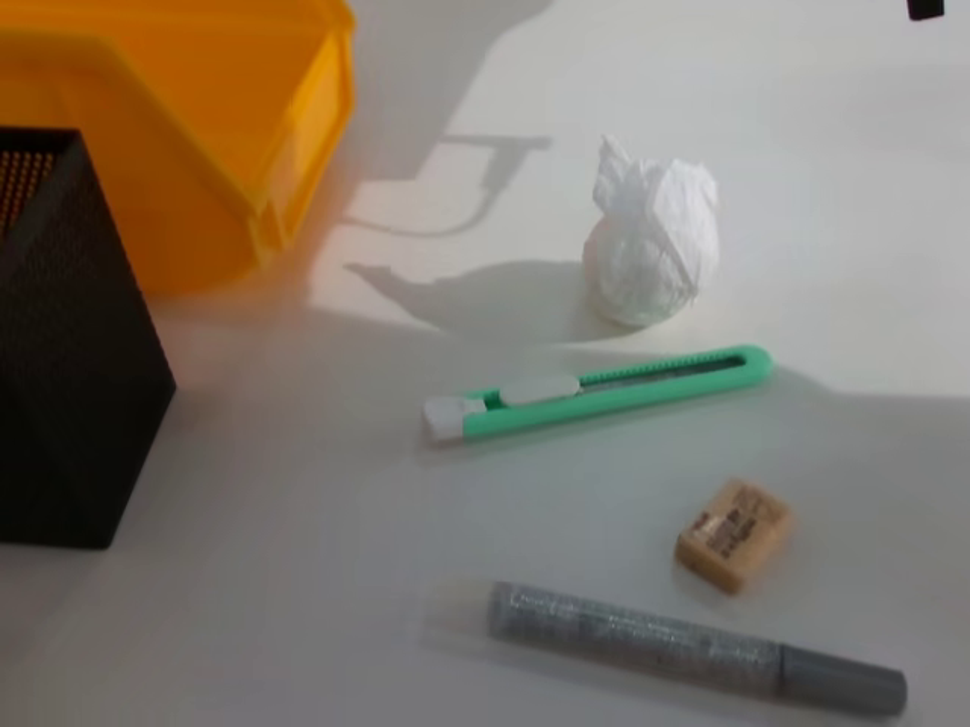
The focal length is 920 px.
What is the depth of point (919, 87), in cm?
47.9
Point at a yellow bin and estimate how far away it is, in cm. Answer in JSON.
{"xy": [209, 105], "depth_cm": 43.2}
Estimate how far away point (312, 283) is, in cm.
38.0
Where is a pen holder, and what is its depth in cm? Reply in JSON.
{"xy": [85, 377], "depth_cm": 27.1}
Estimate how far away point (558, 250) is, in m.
0.393
